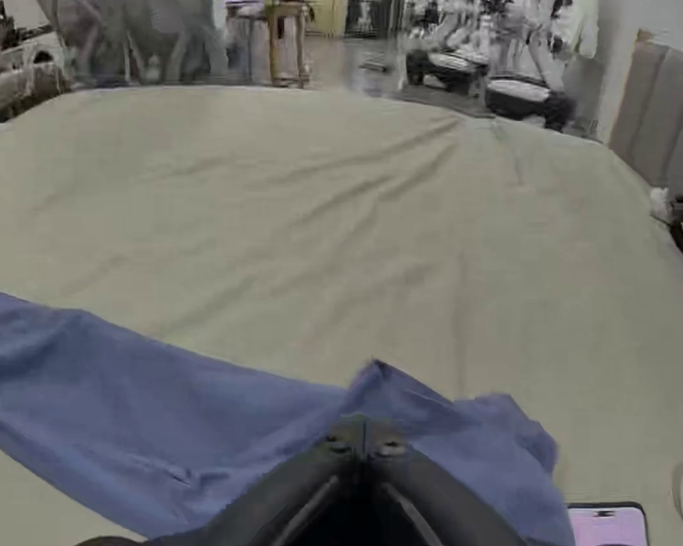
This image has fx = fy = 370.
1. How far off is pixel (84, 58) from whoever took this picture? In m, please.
1.288 m
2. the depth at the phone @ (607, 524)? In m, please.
0.170 m
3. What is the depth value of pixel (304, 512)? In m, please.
0.062 m
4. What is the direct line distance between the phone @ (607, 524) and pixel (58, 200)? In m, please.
0.738 m
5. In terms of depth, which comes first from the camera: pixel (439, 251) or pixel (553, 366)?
pixel (553, 366)
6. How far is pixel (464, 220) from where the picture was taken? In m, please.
0.468 m
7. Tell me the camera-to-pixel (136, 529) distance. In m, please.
0.174 m
